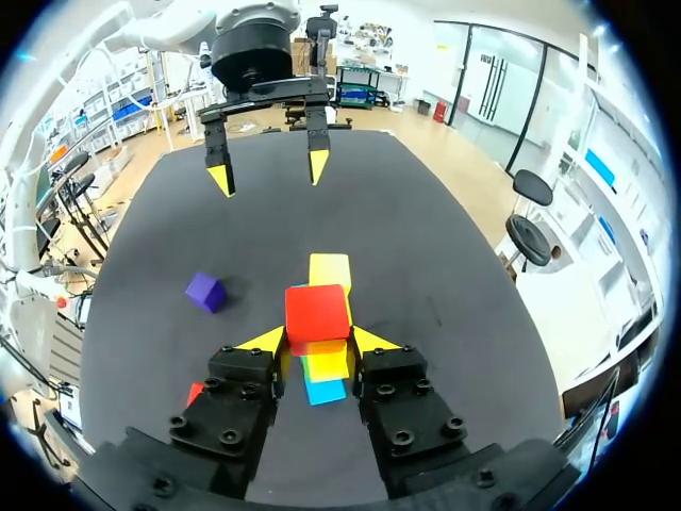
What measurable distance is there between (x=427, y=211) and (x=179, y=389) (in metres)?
0.441

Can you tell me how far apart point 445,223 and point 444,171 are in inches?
85.09

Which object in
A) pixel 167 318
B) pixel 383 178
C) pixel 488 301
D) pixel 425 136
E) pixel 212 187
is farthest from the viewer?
pixel 425 136

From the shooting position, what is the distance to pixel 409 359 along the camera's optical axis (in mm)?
70

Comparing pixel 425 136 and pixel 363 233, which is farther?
pixel 425 136

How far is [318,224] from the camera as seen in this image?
32.5 centimetres

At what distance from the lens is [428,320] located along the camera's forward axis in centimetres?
23.5

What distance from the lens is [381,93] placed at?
133.56 inches

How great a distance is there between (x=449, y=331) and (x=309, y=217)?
0.816ft

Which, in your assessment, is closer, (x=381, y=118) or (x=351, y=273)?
(x=351, y=273)

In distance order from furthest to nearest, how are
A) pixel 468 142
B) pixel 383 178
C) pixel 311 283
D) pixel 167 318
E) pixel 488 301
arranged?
1. pixel 468 142
2. pixel 383 178
3. pixel 488 301
4. pixel 167 318
5. pixel 311 283

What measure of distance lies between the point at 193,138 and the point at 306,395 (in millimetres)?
3039

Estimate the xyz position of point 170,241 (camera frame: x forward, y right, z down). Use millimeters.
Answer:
(285, -238, -10)

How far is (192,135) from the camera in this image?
2.165m

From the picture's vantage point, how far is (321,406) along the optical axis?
17.2cm

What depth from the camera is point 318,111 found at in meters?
0.195

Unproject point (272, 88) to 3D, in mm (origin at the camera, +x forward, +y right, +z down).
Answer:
(173, -51, -153)

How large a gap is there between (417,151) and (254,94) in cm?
261.4

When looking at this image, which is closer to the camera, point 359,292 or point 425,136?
point 359,292

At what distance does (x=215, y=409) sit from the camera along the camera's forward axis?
0.047 m

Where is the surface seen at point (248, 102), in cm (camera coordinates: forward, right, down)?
(18.1, -7.7, -14.5)

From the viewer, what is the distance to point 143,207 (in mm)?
333

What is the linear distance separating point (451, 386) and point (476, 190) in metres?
2.388
